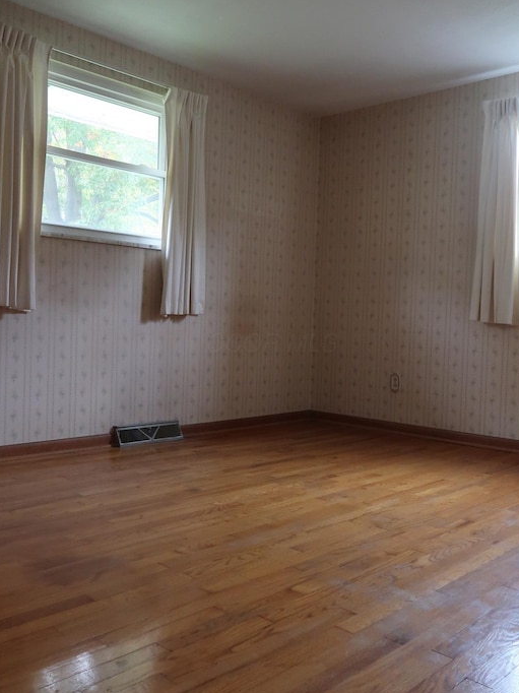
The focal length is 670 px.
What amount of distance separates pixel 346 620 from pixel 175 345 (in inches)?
132

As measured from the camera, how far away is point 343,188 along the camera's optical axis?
6071mm

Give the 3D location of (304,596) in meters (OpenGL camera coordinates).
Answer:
(0.15, -0.81, -2.17)

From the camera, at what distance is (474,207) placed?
512 centimetres

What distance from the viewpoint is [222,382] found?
551cm

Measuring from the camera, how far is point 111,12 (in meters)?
4.17

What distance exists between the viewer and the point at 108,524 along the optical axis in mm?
2891

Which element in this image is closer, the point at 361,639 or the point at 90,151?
the point at 361,639

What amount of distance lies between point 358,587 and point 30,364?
9.07 feet

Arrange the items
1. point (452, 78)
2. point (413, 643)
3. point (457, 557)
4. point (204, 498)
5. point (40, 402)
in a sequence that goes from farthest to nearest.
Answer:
point (452, 78)
point (40, 402)
point (204, 498)
point (457, 557)
point (413, 643)

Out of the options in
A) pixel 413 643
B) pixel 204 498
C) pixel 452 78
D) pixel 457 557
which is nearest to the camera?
pixel 413 643

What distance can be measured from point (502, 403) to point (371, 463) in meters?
1.28

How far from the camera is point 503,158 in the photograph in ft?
15.7

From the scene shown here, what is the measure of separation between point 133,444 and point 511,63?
12.5ft

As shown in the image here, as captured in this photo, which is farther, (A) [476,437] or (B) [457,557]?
(A) [476,437]

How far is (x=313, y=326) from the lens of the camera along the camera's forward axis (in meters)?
6.33

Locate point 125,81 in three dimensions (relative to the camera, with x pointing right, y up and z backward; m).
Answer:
(-0.93, 1.84, -4.67)

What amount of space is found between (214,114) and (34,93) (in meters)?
1.61

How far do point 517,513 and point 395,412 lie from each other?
2433mm

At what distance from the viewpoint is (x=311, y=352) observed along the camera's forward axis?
248 inches

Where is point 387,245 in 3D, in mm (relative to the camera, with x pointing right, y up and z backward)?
(1103, 871, -5736)

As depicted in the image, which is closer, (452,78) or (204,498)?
(204,498)

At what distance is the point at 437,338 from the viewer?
539 cm
